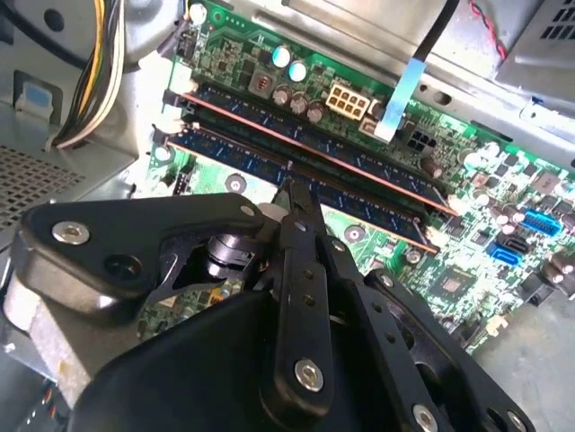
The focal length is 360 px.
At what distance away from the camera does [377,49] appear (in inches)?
7.00

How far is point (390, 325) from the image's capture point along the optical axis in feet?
0.280

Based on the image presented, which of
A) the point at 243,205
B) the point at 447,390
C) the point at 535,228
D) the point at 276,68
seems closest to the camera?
the point at 447,390

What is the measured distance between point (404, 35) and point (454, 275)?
0.141 m

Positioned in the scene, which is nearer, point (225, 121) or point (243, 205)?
point (243, 205)

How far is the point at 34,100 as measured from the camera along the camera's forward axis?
0.198m

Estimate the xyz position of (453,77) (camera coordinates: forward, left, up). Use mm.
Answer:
(181, -86, 70)

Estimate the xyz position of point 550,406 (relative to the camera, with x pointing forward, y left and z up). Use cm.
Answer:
(18.8, -14.0, -10.2)

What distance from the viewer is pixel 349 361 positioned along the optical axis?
0.079 metres

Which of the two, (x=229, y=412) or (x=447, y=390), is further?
(x=447, y=390)

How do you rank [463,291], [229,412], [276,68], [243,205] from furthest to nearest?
[463,291]
[276,68]
[243,205]
[229,412]

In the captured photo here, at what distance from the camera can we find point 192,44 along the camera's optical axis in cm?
17.0

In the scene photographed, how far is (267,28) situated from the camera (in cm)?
16.5

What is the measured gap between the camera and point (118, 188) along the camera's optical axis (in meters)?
0.199

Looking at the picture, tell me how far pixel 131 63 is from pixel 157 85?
1.6 centimetres

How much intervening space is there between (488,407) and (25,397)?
8.64 inches

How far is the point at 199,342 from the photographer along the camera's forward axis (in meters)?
0.066

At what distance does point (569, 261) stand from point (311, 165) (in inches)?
6.21

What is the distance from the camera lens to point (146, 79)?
188mm

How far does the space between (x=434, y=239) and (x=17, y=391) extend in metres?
0.226

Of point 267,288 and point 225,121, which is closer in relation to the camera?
point 267,288

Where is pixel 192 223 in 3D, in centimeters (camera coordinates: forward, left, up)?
(9.0, 2.4, -0.2)

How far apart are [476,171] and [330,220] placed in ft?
0.270
